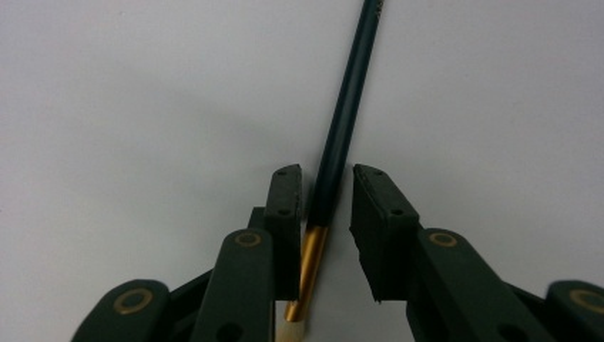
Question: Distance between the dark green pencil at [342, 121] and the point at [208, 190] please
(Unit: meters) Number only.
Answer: 0.053

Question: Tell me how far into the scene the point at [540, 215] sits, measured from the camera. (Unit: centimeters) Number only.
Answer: 10.9

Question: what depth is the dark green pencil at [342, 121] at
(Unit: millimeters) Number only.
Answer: 105

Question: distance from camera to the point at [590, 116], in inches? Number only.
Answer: 4.2

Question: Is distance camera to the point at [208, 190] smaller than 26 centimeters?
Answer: Yes.

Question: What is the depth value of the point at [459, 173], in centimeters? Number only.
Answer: 10.9

